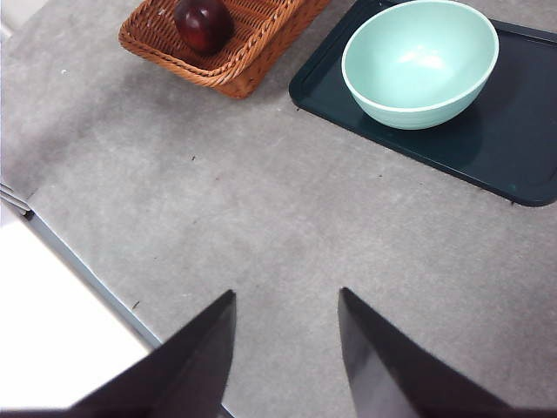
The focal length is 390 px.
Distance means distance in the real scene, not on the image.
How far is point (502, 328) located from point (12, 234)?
1.624 ft

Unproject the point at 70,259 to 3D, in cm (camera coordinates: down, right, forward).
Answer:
(5.3, -22.5, 41.2)

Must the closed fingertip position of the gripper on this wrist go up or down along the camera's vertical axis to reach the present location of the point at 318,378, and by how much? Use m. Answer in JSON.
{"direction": "down", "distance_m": 0.095}

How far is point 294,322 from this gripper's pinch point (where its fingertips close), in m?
0.198

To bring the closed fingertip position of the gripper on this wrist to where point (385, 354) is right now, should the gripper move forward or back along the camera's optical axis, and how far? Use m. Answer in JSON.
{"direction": "back", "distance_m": 0.041}

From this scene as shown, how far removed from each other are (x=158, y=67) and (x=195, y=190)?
0.679ft

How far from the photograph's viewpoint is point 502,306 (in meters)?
0.274

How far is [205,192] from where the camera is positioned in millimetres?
395

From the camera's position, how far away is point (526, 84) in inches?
13.45

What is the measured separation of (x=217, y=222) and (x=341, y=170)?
128 mm

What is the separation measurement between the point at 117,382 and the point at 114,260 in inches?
13.63

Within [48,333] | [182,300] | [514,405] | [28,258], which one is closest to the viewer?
[514,405]

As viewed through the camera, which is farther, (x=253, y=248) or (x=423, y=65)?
(x=423, y=65)

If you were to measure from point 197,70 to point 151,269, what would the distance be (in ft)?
0.648

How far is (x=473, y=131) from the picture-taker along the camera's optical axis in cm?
33.7

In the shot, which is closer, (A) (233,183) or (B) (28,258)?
(A) (233,183)

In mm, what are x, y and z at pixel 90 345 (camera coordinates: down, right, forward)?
(124, -176, 355)

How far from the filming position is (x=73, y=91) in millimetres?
539

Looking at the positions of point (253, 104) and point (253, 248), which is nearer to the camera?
point (253, 248)

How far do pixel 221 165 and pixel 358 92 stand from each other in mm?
155

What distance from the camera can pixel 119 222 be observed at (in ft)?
1.349

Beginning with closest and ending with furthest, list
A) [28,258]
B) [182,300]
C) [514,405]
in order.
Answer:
[514,405]
[182,300]
[28,258]

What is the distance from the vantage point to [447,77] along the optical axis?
1.184ft

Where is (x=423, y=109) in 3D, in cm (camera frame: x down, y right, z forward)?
(-7.4, 10.3, 29.4)

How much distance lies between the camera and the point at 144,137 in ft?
1.502

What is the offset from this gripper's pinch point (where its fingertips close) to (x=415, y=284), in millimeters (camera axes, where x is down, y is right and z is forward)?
(28, 98, 175)

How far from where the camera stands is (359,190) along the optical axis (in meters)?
0.347
